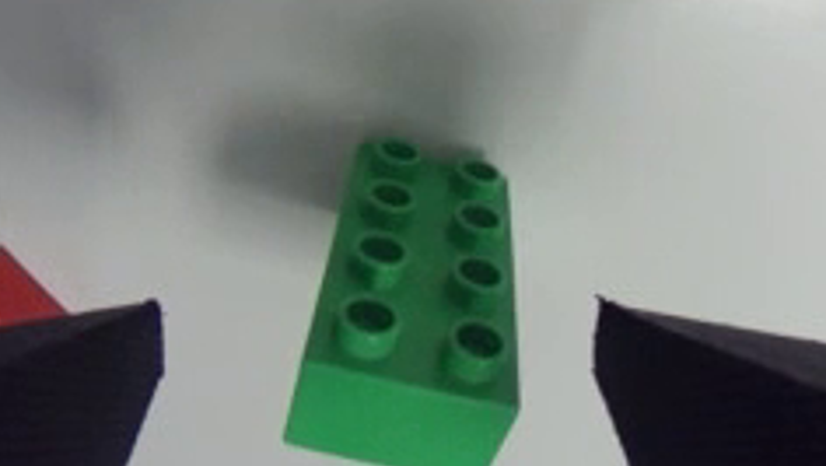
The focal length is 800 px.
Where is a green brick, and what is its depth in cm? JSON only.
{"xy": [407, 380], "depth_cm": 10.5}
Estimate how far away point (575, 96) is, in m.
0.15
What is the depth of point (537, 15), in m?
0.14
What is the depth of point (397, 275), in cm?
11.9
